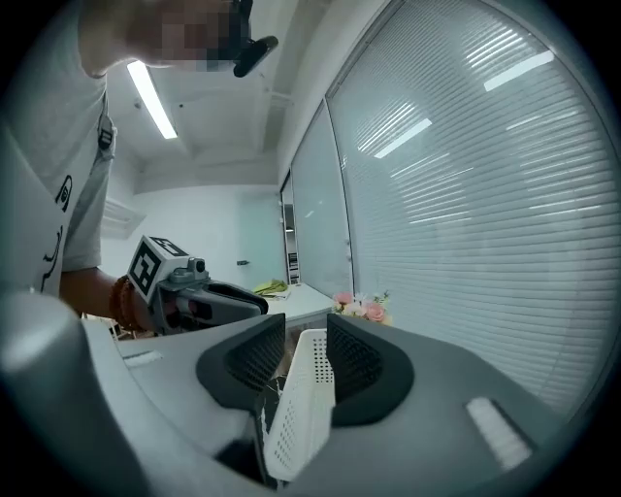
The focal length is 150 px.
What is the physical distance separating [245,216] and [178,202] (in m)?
1.386

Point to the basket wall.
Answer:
(302,409)

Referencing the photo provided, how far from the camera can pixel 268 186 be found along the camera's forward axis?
2759 millimetres

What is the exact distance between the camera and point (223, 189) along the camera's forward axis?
97.12 inches

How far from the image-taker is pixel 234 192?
8.300 feet

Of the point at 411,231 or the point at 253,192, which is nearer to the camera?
the point at 411,231

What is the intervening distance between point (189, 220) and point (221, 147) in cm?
167.1

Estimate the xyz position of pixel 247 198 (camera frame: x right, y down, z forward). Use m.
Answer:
(-1.179, -0.893, 2.613)

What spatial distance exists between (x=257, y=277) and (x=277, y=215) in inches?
48.75

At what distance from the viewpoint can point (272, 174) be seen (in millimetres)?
2806

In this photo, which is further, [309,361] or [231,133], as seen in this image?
[231,133]

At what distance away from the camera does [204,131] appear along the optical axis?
6.345ft

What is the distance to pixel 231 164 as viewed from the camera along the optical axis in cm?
254.2

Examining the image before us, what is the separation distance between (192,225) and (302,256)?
2.157m

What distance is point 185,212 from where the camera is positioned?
86.69 inches

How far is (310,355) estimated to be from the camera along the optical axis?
0.357 metres

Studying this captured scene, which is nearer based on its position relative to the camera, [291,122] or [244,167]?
[291,122]

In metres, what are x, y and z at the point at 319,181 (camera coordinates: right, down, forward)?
(0.083, -0.527, 1.145)
